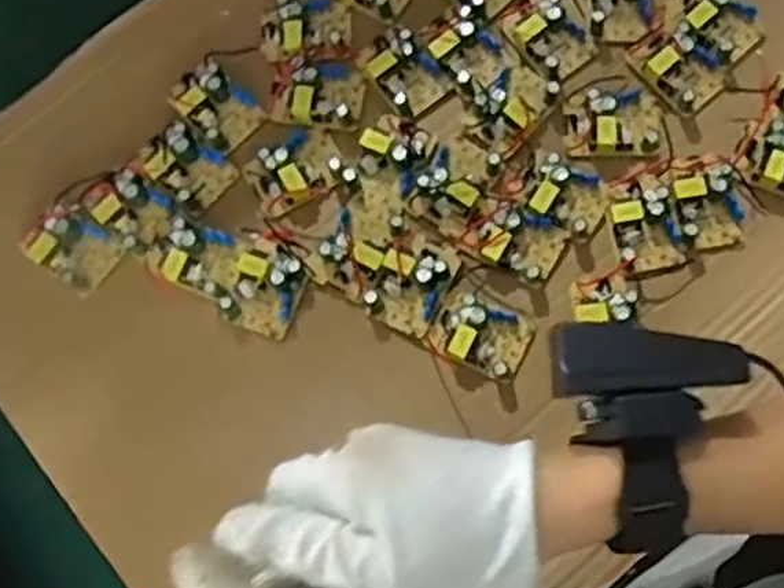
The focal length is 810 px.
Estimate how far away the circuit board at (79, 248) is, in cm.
43.2
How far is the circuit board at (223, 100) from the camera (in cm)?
44.9
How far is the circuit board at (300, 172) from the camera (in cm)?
43.9
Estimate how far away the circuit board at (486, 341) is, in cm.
41.8
